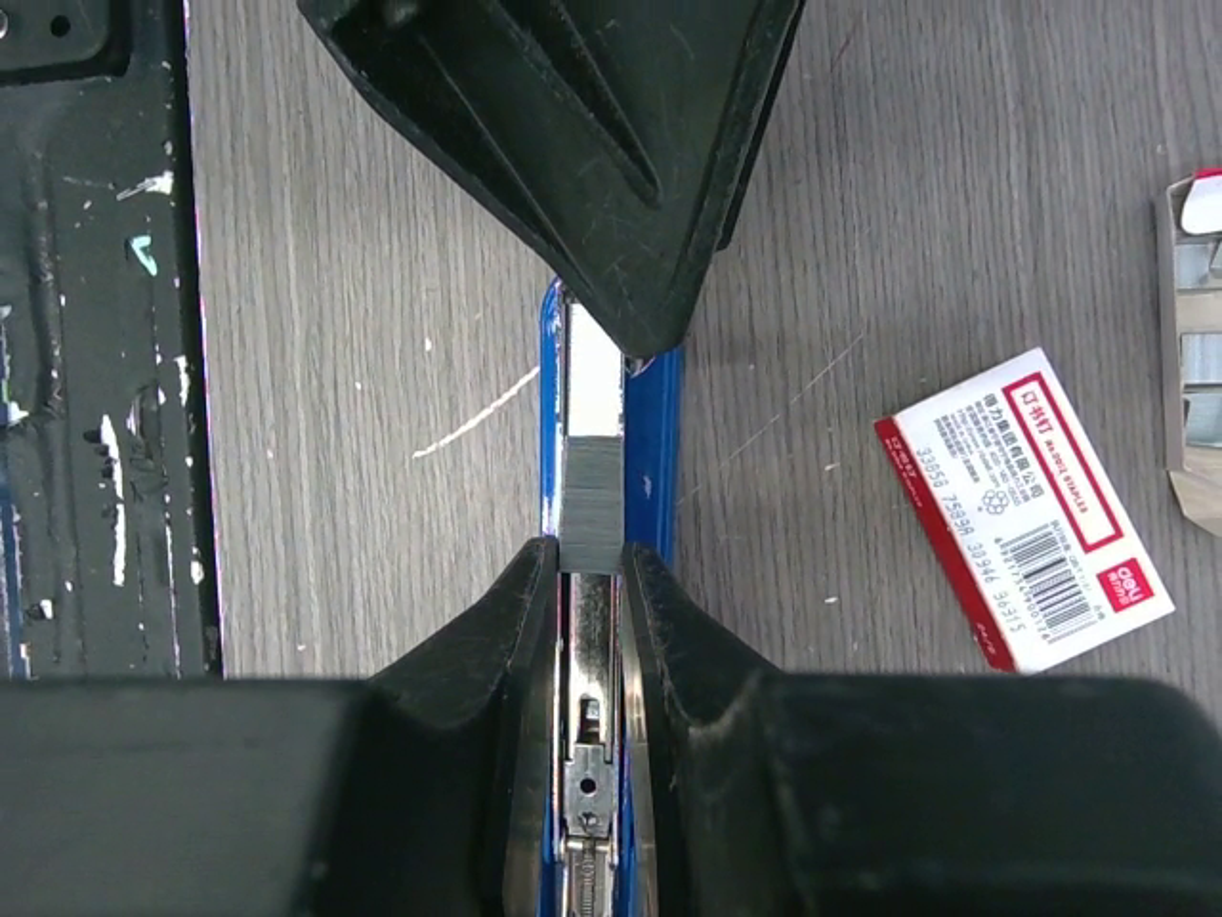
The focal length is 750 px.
<question>Need to know how long the red-and-white box is before moving on. Answer in inches. Leave out the unit.</question>
<answer>2.6</answer>
<question>What is the distance between the camera and the red-and-white box in inches? Leave out the unit.</question>
<answer>6.7</answer>
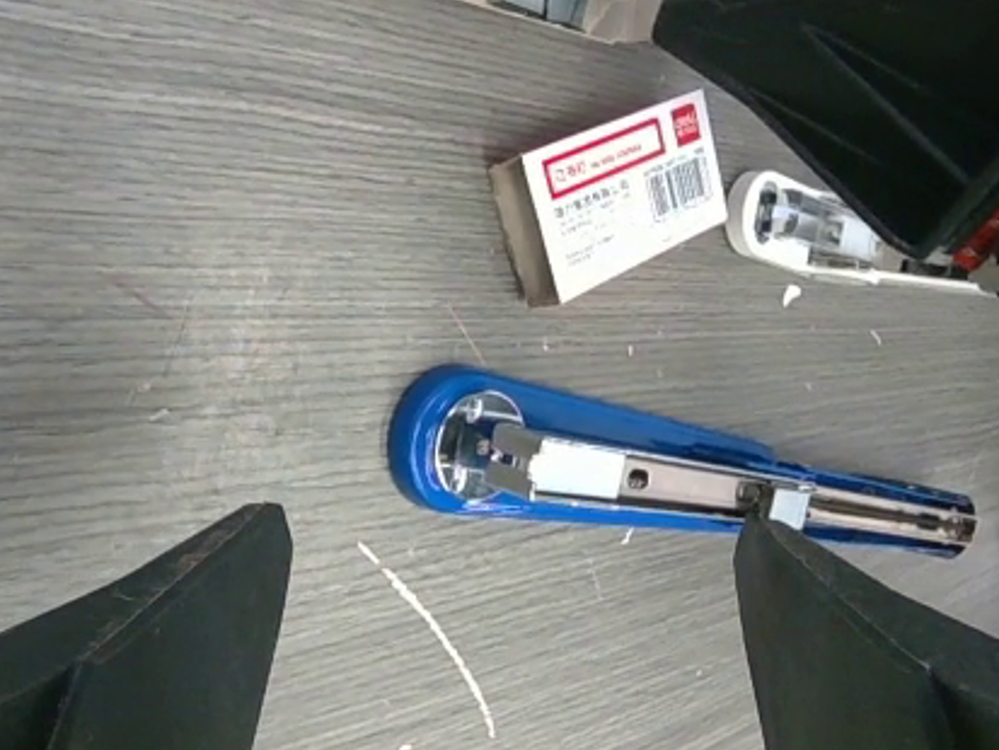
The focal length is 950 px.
<question>What is the distance between the camera and the red-and-white cardboard box seen at (601, 199) in inches? Leave out the unit.</question>
<answer>9.4</answer>
